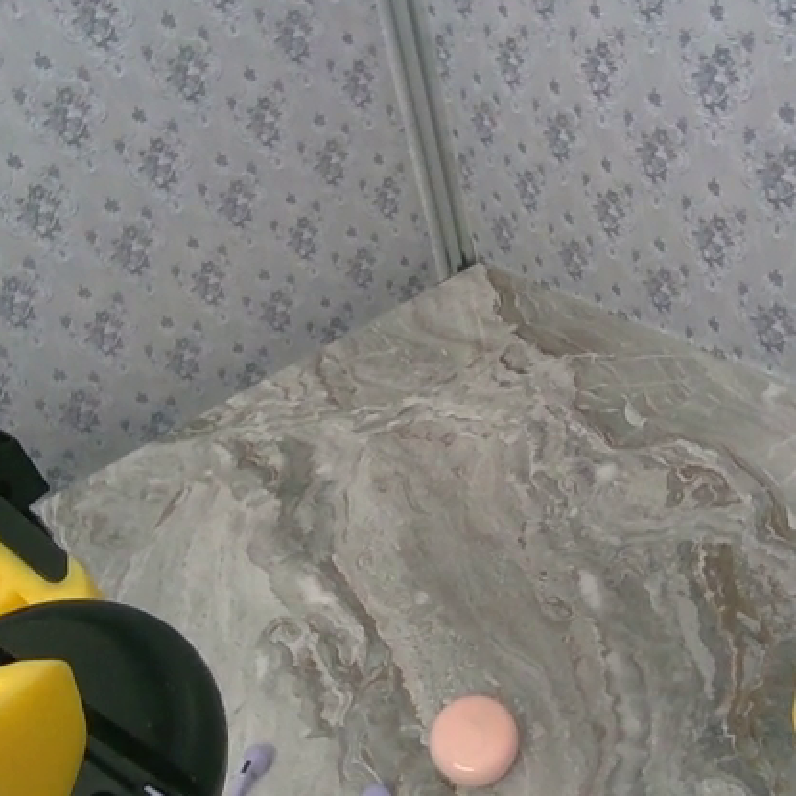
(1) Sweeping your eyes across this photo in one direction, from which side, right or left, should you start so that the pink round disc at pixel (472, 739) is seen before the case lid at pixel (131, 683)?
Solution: right
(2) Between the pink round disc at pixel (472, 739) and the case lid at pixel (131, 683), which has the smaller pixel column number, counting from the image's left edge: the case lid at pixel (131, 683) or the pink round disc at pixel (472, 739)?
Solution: the case lid
